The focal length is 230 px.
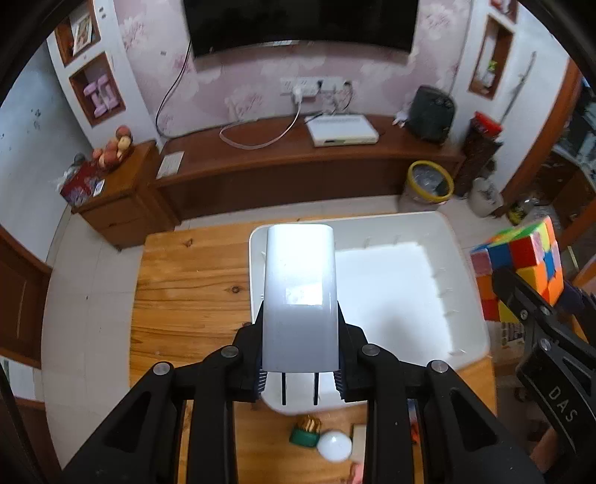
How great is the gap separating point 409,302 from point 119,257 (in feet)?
4.902

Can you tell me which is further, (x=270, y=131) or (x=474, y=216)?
(x=474, y=216)

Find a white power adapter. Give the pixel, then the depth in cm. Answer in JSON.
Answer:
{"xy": [298, 298], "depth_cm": 8.2}

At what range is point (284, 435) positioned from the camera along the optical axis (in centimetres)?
23.3

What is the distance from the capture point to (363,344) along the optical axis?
0.079 meters

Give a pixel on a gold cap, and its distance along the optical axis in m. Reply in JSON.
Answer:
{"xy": [306, 433], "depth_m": 0.224}

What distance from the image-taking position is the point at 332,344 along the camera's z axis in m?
0.077

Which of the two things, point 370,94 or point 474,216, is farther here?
point 474,216

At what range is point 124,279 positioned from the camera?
102.8 centimetres

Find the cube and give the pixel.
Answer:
(526,253)

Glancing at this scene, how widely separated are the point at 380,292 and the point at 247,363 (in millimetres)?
301

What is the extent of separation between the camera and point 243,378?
0.065 m

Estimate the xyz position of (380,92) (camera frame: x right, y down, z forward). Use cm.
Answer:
(46.4, -89.0, 101.4)

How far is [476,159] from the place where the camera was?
99.3cm

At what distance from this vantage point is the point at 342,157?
0.953 metres

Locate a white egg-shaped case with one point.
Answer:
(334, 447)

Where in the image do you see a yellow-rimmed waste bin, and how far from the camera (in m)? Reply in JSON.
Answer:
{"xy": [428, 182], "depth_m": 1.001}

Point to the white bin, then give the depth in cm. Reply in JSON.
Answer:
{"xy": [394, 290], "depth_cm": 33.5}

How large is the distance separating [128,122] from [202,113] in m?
0.421

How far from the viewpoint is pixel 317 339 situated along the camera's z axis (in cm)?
7.7

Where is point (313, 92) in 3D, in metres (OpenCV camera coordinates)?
(0.075, -0.816, 0.987)

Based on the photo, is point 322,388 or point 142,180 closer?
point 322,388

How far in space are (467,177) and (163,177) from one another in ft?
5.689
